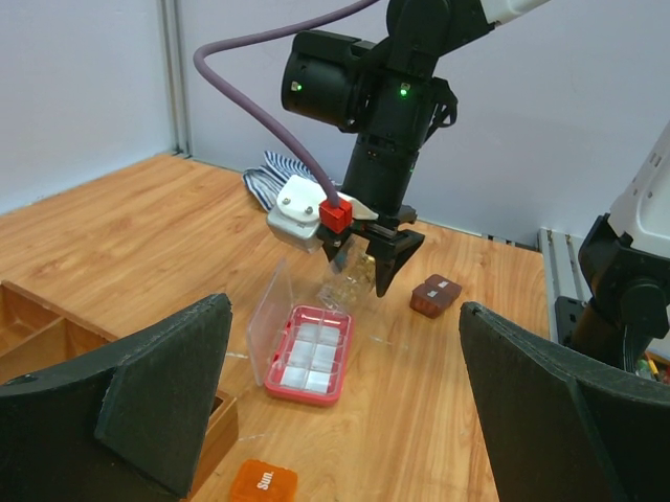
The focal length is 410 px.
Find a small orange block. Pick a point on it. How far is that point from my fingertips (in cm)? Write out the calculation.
Where the fingertips would meet: pixel (339, 305), depth: about 14.9 cm
Small orange block: pixel (259, 481), depth: about 26.7 cm
Ahead = object depth - fingertip depth = 26.7 - 14.9 = 11.8 cm
Right of the fingertips: about -5.3 cm
Down from the fingertips: about 13.1 cm
Total distance = sqrt(ahead^2 + right^2 + down^2) = sqrt(11.8^2 + (-5.3)^2 + 13.1^2) = 18.4 cm
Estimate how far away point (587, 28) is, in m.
0.55
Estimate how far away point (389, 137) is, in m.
0.33
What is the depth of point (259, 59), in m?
0.73
